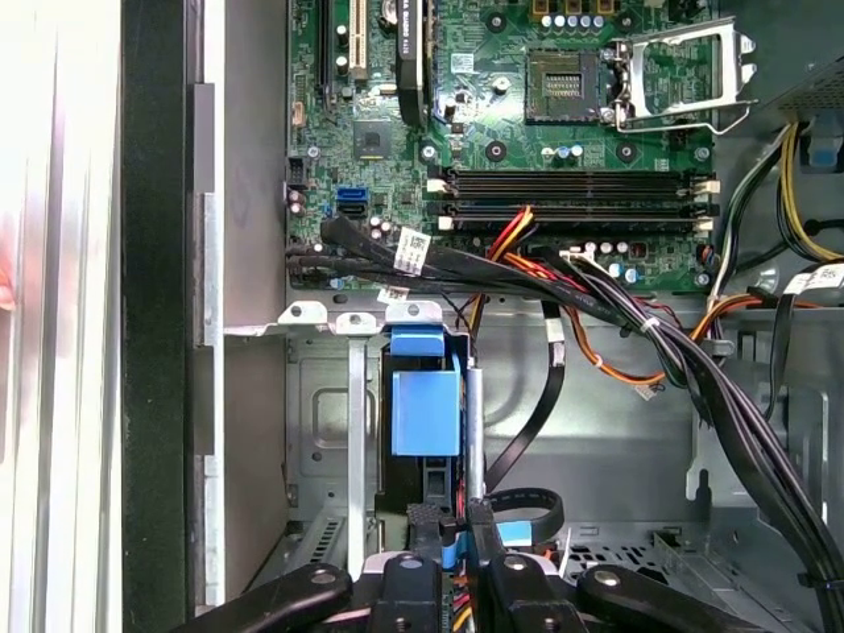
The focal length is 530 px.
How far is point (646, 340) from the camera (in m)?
0.315
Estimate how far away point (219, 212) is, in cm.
15.2
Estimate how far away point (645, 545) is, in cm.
30.6
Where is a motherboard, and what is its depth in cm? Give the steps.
Position in the image: (443, 115)
Opposite edges: (288, 146), (711, 146)
Apparent size = 711 - 288 = 423 px
True size ≈ 24.3 cm
Depth = focal length * true size / apparent size = 530 * 24.3 / 423 = 30.4 cm
